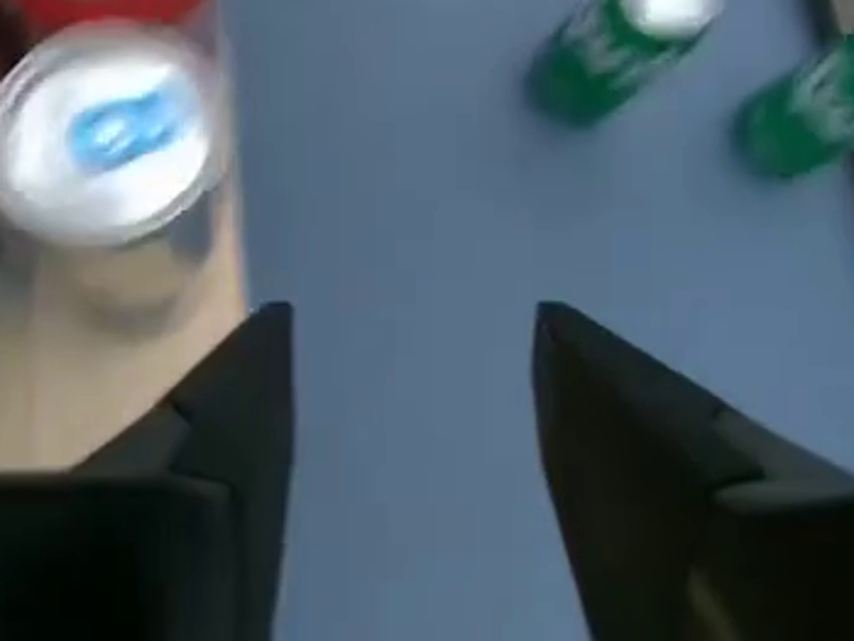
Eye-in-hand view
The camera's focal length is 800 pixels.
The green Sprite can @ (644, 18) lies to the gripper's right.
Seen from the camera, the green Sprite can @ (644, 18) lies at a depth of 41.8 centimetres.
